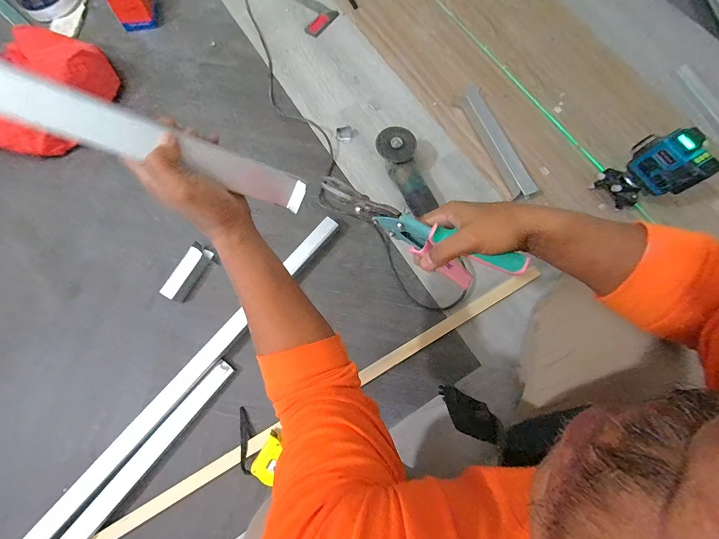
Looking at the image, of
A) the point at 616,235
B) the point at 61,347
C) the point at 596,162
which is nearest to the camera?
the point at 616,235

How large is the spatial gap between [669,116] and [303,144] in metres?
0.998

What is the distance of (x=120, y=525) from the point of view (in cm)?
64.1

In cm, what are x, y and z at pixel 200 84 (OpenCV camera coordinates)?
(-45.0, -52.3, 92.8)

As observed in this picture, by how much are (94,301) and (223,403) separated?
381 millimetres

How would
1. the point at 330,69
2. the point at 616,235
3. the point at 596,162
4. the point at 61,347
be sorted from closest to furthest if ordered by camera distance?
the point at 616,235, the point at 61,347, the point at 596,162, the point at 330,69

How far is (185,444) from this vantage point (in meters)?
0.670

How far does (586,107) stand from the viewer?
89.6 cm

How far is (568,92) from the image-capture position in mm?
899

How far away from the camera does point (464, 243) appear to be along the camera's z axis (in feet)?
1.083

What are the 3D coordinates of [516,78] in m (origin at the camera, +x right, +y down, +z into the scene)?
(0.447, -0.546, 0.937)

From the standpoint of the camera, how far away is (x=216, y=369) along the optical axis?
694 mm

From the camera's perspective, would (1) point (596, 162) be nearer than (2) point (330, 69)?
Yes

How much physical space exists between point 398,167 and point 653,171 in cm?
53.4

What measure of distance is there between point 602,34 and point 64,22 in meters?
1.644

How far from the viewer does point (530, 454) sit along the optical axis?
0.407 meters

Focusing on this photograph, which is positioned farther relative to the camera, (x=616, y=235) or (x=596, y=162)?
(x=596, y=162)

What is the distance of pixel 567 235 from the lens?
327 mm

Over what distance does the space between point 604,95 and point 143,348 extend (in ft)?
4.351

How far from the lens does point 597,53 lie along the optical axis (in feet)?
3.022

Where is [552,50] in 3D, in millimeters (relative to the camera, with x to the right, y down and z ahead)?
(541, -614, 923)

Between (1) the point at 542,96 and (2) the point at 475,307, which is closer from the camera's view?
(2) the point at 475,307

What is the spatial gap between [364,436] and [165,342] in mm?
617
